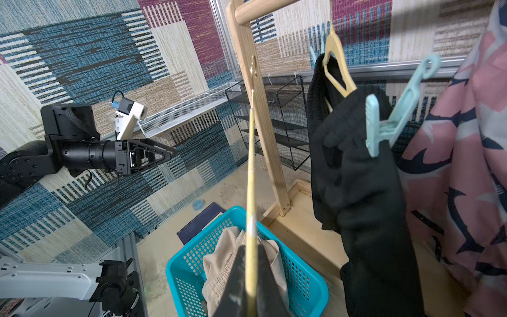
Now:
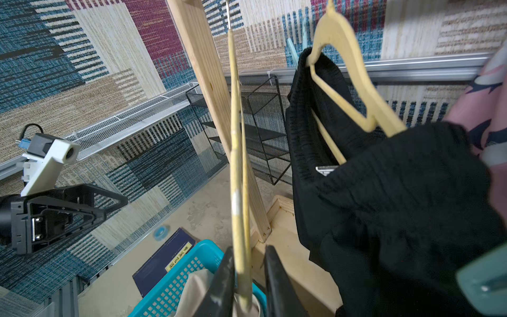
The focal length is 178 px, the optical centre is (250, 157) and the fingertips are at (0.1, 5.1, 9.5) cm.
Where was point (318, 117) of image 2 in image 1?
[329, 103]
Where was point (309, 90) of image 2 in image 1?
[324, 84]
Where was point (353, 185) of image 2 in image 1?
[335, 125]
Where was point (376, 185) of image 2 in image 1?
[344, 122]
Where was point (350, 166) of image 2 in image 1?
[333, 114]
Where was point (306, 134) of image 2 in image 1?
[318, 113]
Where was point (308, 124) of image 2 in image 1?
[321, 106]
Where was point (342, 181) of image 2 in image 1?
[330, 124]
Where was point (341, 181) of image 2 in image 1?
[330, 124]
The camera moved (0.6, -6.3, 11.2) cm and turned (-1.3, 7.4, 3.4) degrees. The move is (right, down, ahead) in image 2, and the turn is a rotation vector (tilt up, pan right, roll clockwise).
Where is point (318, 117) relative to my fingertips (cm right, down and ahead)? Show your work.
In image 1: (329, 103)
Lens distortion: small, but non-square pixels can throw off triangulation
Estimated depth ≈ 26.2 cm
Right of the camera ≈ 9.9 cm
Down from the camera ≈ -5.4 cm
From the fingertips = (right, down, depth) − fingertips = (9.9, -5.4, 26.2) − (0.1, 5.1, 9.5) = (9.8, -10.5, 16.7) cm
Between the fingers? no
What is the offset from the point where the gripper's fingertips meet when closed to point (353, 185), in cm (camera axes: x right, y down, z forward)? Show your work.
In image 1: (335, 125)
Lens distortion: small, but non-square pixels can throw off triangulation
Estimated depth ≈ 10.5 cm
Right of the camera ≈ 6.0 cm
Down from the camera ≈ 1.5 cm
From the fingertips = (right, down, depth) − fingertips = (6.0, 1.5, 10.5) − (0.1, 5.1, 9.5) = (5.9, -3.6, 1.0) cm
Between the fingers? no
